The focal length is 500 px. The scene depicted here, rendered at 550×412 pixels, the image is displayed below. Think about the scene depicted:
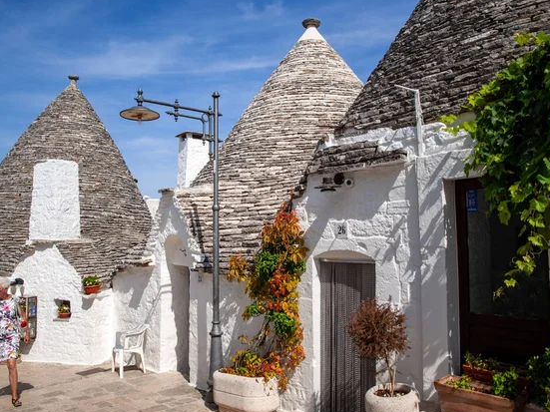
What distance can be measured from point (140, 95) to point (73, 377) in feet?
18.6

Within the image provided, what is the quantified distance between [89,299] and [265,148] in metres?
5.08

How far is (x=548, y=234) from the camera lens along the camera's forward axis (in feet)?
14.3

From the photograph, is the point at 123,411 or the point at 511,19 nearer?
the point at 511,19

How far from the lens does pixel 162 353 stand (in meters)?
9.66

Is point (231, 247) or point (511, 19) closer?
point (511, 19)

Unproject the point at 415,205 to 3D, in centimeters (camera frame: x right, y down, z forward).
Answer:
(158, -1, 561)

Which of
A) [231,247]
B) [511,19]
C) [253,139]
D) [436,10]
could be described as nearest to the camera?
[511,19]

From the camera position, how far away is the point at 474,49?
5.76 meters

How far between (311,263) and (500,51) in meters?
3.45

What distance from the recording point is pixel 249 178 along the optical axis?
9942 millimetres

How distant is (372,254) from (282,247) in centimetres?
151

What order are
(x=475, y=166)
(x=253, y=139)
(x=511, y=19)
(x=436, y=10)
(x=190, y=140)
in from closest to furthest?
(x=475, y=166) → (x=511, y=19) → (x=436, y=10) → (x=253, y=139) → (x=190, y=140)

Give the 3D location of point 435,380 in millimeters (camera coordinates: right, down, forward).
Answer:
(1624, 1765, 5057)

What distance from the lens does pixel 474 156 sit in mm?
4780

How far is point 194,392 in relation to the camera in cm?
838

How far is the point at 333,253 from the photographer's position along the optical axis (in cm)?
660

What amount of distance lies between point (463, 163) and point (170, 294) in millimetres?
6637

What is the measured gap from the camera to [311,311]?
22.3ft

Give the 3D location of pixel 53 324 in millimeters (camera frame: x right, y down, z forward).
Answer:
(-4947, 2651, 11014)

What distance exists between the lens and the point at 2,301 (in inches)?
283

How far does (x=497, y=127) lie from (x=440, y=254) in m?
1.43

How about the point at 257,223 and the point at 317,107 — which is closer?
the point at 257,223
